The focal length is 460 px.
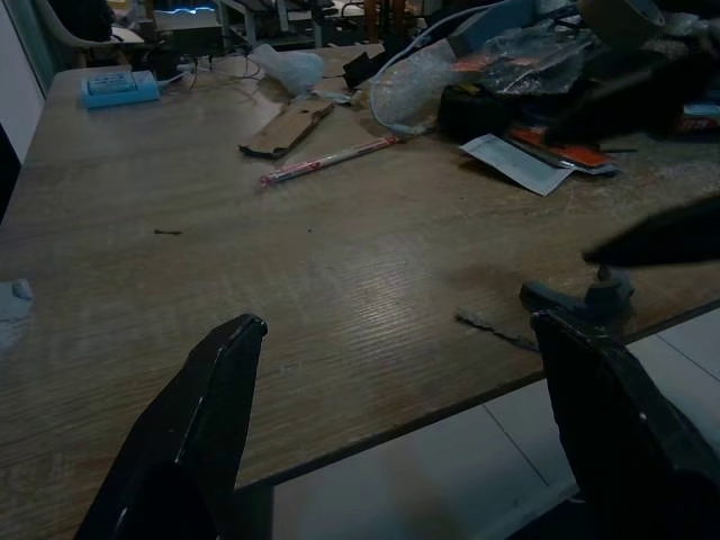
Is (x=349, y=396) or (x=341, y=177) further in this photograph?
(x=341, y=177)

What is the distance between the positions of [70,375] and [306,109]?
1.159 feet

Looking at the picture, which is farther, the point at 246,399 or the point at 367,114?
the point at 367,114

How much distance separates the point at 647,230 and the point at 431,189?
0.17 m

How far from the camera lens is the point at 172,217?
0.984 feet

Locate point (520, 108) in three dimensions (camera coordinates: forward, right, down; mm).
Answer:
(427, 145, -147)

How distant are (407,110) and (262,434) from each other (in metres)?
0.35

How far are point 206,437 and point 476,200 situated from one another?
0.959 feet

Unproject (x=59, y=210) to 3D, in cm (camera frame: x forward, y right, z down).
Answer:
(30.3, -20.1, -3.7)

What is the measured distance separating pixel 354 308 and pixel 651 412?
0.558 ft

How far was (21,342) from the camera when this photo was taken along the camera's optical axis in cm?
20.7

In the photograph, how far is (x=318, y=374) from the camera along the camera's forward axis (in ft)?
0.65

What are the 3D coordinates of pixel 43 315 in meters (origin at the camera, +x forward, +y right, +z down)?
(0.221, -0.155, 0.023)

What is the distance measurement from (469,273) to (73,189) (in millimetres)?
282

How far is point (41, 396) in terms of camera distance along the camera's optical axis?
0.604 feet

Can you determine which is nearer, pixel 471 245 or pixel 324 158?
pixel 471 245

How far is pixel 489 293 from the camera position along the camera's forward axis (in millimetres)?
248

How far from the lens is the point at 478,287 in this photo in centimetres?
25.1

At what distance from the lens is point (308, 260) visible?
26.6 centimetres

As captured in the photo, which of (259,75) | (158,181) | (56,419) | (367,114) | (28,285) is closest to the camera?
(56,419)

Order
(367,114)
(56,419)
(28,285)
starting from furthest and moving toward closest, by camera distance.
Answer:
(367,114) > (28,285) > (56,419)

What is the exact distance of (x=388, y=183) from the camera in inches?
13.84

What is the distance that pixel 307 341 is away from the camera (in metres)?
0.21
